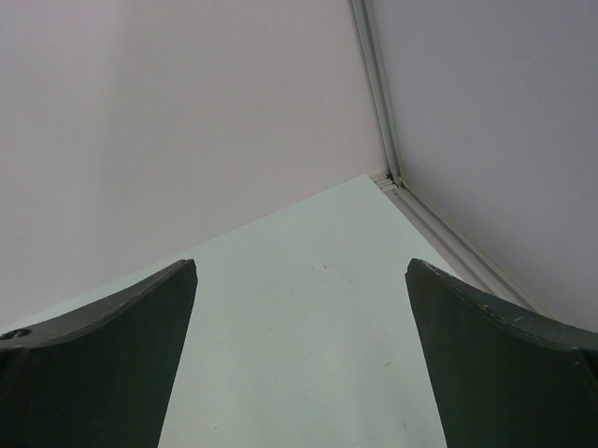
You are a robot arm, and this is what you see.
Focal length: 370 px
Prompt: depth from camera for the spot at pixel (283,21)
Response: 62 centimeters

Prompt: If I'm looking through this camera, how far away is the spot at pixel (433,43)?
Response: 48 centimeters

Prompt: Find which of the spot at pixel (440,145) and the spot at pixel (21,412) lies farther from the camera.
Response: The spot at pixel (440,145)

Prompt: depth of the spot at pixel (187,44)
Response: 61 centimeters

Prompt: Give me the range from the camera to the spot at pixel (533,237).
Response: 44 centimeters

